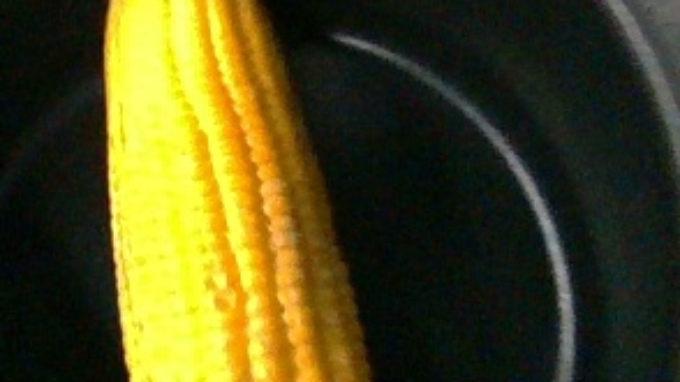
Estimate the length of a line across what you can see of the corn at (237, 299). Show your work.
True size ≈ 4.7 cm
Edges: (120, 319), (349, 281)
Size in pixels = √((349 − 120)² + (319 − 281)²) = 232 px
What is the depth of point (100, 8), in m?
0.235
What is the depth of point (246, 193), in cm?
18.7
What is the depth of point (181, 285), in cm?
18.0
